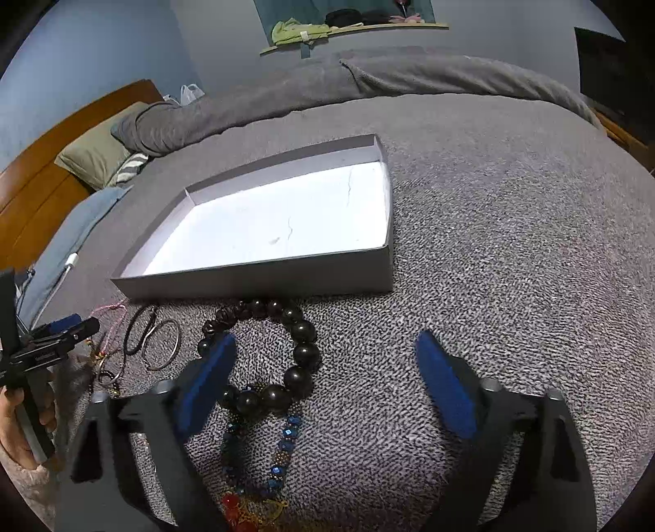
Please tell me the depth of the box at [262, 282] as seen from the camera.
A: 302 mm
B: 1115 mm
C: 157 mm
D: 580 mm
C: 157 mm
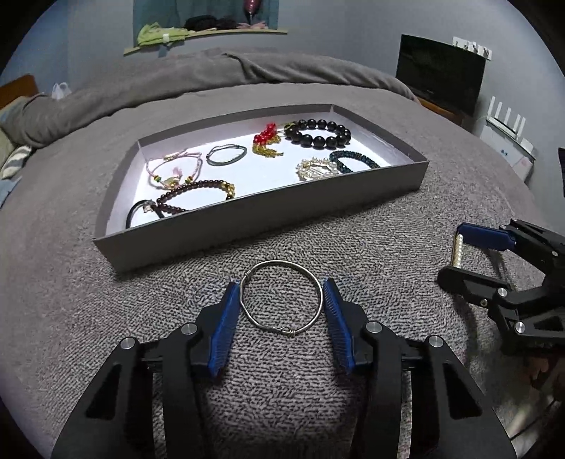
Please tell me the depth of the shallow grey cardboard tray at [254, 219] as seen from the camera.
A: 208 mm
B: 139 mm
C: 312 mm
B: 139 mm
